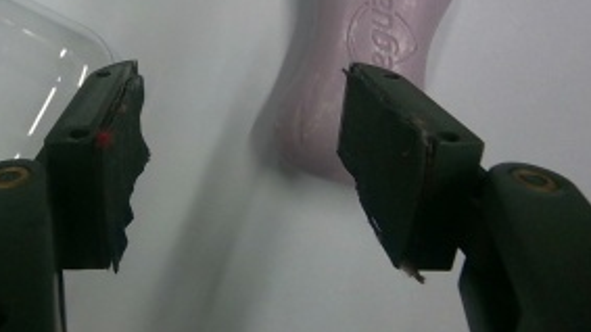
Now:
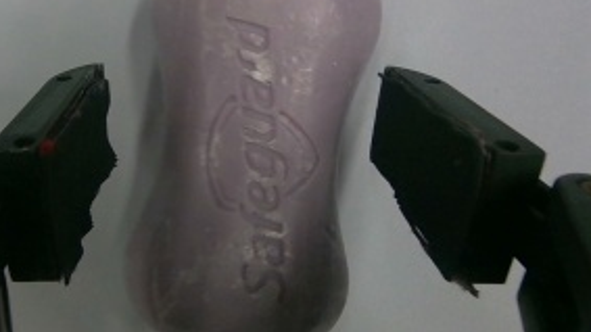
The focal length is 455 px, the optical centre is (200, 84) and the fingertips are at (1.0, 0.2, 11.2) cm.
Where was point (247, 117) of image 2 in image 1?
[374, 14]
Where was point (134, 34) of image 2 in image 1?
out of view
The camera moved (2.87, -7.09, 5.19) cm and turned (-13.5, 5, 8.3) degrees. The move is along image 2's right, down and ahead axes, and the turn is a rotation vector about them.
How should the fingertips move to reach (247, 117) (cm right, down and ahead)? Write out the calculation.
In image 1: (374, 14)
Lens distortion: small
Without the rotation = (374, 14) rotated by (13.5, -5, -8.3) degrees = (320, -121)
Shift in y = -121 - 117 = -238 px
Pixels from centre = -121 - 84 = -205 px
Depth = (focal length * move down - pixels from centre * move ahead) / shift = (455 * (-7.09) - (-205) * 5.19) / (-238) = (-3225.95 - (-1063.95)) / (-238) = -2162 / (-238) = 9.1 cm
Right of the camera = (x - centre x) * depth / focal length = (247 - 200) * 9.1 / 455 = 0.9 cm
Down from the camera = (y - centre y) * depth / focal length = (117 - 84) * 9.1 / 455 = 0.7 cm
Offset = (right, down, depth) - fingertips = (0.9, 0.7, 9.1) - (1.0, 0.2, 11.2) = (-0.1, 0.5, -2.1) cm
Between the fingers? yes
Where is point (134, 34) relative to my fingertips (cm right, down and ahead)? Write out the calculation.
In image 1: out of view, so can't triangulate
Depth by eye: about 12.1 cm
Right of the camera = (x - centre x) * depth / focal length = (134 - 200) * 12.1 / 455 = -1.8 cm
Down from the camera = (y - centre y) * depth / focal length = (34 - 84) * 12.1 / 455 = -1.3 cm
Offset = (right, down, depth) - fingertips = (-1.8, -1.3, 12.1) - (1.0, 0.2, 11.2) = (-2.8, -1.5, 0.9) cm
Between the fingers? maybe
